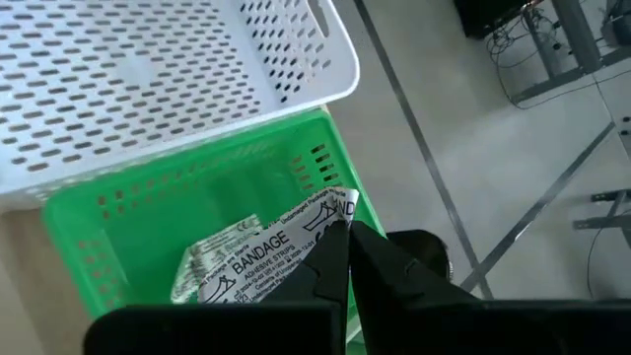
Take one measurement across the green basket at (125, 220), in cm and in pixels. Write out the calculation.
Real size: about 15.2 cm
Edges: (65, 262), (353, 168)
Size in pixels = sqrt((353 - 65)^2 + (262 - 168)^2) = 303 px
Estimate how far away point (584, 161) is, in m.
3.036
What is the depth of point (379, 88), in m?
1.648
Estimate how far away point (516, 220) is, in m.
2.105
